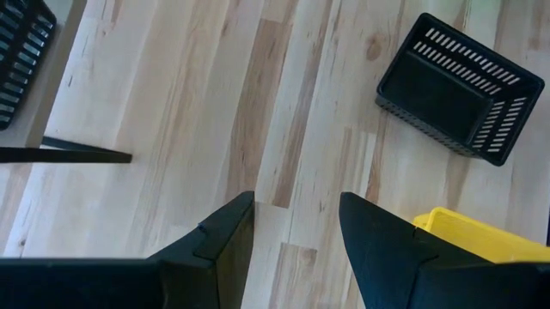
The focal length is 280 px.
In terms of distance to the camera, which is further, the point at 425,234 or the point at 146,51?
the point at 146,51

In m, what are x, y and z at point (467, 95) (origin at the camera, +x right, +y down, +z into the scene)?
(0.243, -0.079, 0.352)

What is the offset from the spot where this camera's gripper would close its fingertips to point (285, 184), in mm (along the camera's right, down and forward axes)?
(0, 15, 227)

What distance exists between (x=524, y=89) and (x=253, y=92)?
1.022 ft

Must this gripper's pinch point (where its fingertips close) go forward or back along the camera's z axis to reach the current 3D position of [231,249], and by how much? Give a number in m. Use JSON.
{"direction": "back", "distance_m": 0.041}

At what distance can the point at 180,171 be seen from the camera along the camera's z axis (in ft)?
1.096

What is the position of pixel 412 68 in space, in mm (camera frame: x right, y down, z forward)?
(173, -114, 355)

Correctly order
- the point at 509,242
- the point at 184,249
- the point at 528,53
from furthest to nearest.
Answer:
1. the point at 528,53
2. the point at 509,242
3. the point at 184,249

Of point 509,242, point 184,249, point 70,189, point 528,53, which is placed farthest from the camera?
point 528,53

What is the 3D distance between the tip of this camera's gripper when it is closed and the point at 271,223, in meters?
0.230

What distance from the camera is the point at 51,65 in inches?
7.72

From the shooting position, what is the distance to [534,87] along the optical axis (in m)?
0.301

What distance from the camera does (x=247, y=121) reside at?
343mm

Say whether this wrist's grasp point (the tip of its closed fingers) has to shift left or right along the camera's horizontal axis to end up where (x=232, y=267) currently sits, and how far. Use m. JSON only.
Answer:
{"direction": "left", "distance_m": 0.021}

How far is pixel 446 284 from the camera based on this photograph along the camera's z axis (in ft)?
0.168

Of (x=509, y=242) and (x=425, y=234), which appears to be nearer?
(x=425, y=234)

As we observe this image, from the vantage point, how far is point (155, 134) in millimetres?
338

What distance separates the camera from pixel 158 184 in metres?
0.332

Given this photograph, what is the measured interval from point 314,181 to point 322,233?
0.063m

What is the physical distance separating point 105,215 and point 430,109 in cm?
41.7

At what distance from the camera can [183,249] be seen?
0.204ft

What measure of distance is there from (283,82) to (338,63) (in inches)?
2.95

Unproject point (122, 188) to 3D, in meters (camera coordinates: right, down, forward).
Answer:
(-0.184, 0.037, 0.330)

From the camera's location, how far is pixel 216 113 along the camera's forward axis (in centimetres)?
34.3

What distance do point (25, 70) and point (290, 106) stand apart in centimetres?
24.6

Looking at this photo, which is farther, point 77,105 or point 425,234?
point 77,105

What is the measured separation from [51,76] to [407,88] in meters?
0.364
